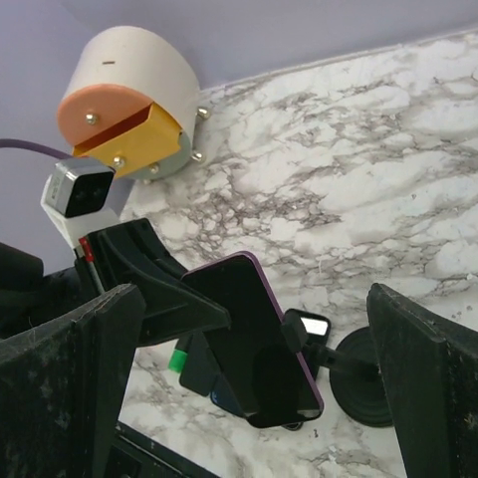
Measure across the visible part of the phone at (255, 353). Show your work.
Real size: about 14.1 cm
Edge pixels: (213, 263), (289, 424)
Apparent size = sqrt((289 - 213)^2 + (424 - 263)^2) = 178 px
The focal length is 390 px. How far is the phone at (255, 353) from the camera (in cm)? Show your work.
Depth = focal length * real size / apparent size = 390 * 14.1 / 178 = 30.9 cm
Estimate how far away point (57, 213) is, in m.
0.304
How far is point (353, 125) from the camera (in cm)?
63.6
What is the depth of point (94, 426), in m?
0.107
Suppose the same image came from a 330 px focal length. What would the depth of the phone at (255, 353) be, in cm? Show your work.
Depth = focal length * real size / apparent size = 330 * 14.1 / 178 = 26.1 cm
